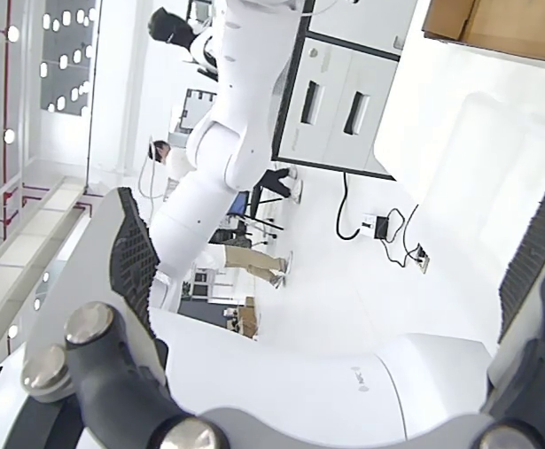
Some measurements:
depth from camera for the spot at (50, 251)
Tell me briefly.
=> Somewhere near 6.272 meters.
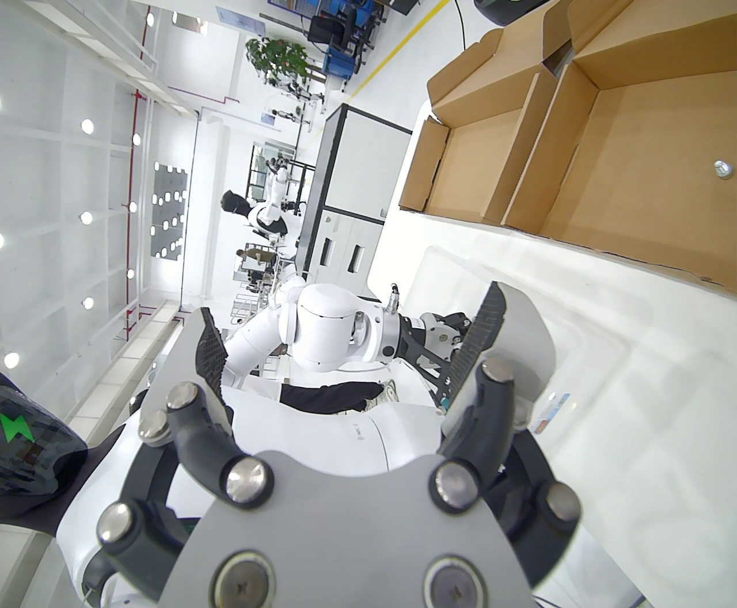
depth from camera for the spot at (295, 218)
Tell me briefly.
=> Somewhere near 2.387 meters.
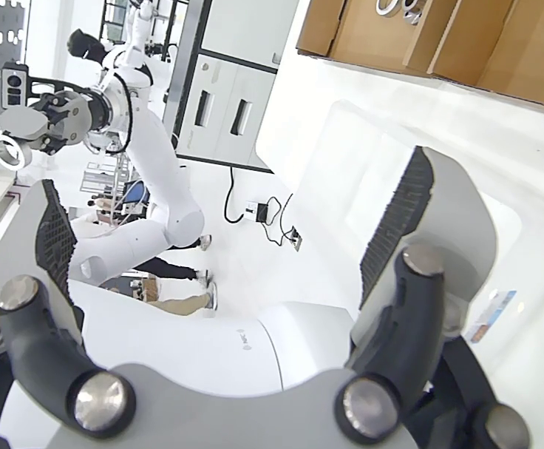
depth from camera for the spot at (445, 275)
Tell me briefly.
=> Somewhere near 0.084 meters.
